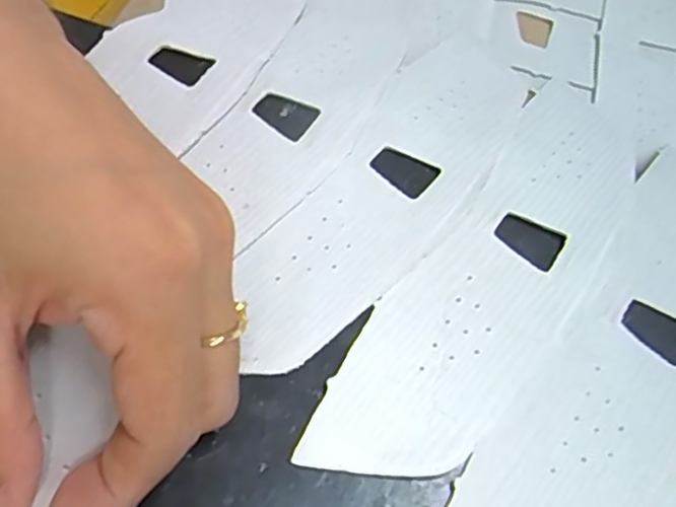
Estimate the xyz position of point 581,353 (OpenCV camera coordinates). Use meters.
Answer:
(0.076, 0.031, 0.202)

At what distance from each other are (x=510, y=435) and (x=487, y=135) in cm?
11.4

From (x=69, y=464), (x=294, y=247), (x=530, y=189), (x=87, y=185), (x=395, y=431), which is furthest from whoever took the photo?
(x=530, y=189)

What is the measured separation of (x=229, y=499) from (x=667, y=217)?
7.06 inches

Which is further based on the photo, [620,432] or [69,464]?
[620,432]

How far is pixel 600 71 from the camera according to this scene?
0.984 ft

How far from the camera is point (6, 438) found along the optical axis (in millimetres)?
142

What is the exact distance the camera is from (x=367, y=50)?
0.883 feet

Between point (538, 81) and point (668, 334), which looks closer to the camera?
point (668, 334)

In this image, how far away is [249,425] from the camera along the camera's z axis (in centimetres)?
18.1

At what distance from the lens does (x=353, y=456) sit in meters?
0.178

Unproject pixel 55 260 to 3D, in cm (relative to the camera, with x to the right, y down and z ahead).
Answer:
(-5.4, 0.1, 12.3)

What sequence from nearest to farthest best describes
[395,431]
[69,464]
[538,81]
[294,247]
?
[69,464]
[395,431]
[294,247]
[538,81]

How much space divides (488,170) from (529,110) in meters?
0.049

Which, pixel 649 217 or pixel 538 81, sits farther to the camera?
pixel 538 81

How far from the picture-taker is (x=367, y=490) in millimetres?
175

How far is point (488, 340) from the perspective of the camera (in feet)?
0.658

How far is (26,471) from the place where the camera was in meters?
0.149

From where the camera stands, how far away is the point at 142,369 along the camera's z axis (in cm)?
12.9

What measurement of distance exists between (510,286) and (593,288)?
2.8cm

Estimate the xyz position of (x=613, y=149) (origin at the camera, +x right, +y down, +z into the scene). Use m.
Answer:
(0.110, -0.042, 0.258)

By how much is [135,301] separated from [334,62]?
16.5 centimetres

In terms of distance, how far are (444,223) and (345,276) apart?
4.0 cm
